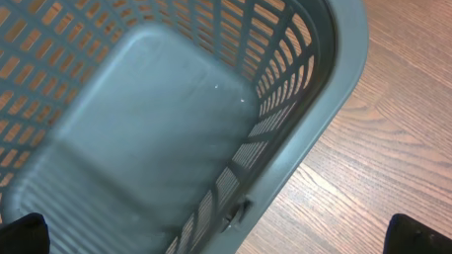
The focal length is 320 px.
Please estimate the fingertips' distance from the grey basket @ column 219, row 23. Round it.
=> 29 centimetres
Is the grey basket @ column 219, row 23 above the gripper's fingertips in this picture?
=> yes
